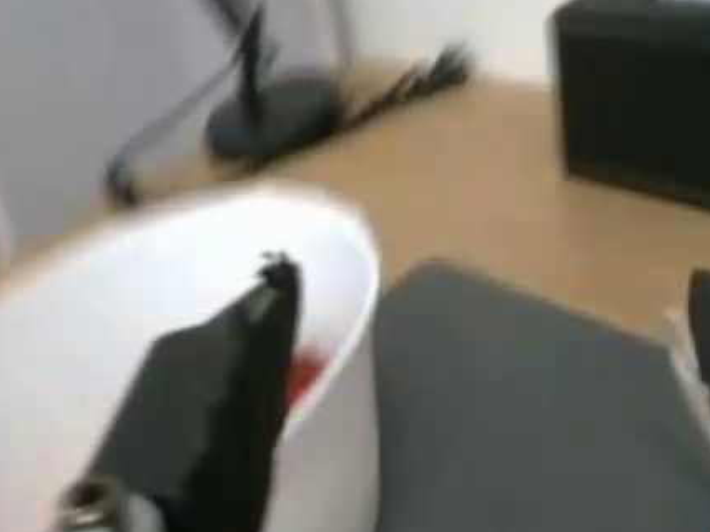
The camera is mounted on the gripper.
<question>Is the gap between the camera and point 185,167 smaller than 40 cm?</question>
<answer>no</answer>
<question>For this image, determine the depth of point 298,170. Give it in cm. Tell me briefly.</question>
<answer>About 69.2 cm.</answer>
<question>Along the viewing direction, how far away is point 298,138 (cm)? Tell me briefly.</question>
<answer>Its depth is about 72.5 cm.</answer>
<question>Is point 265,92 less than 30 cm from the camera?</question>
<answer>no</answer>
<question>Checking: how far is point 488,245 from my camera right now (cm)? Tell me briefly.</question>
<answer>Depth: 52.1 cm.</answer>
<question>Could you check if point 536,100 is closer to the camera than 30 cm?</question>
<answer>no</answer>
